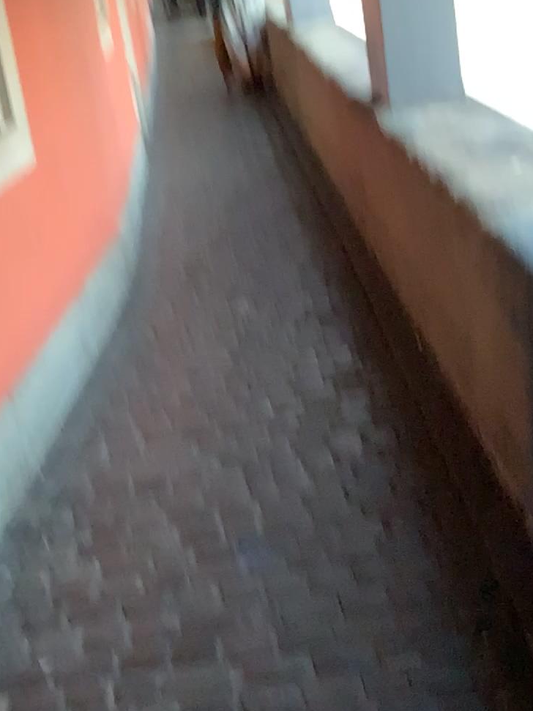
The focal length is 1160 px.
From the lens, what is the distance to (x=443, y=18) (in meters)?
4.25

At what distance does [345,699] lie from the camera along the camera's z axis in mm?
2111

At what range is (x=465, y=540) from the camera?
2554mm

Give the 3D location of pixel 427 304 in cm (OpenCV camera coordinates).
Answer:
(46, -15, 335)

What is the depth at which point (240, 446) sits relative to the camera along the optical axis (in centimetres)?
316

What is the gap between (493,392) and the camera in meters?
2.73

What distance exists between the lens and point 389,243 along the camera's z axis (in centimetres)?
388

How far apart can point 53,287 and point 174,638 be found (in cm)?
164

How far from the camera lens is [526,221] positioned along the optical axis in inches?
100

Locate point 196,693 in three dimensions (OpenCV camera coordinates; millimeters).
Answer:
(-130, 624, 2175)

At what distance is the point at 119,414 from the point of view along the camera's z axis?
3468 millimetres

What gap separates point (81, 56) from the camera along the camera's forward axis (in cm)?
433

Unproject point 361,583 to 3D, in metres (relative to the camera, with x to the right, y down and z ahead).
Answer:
(0.20, 0.47, 2.45)
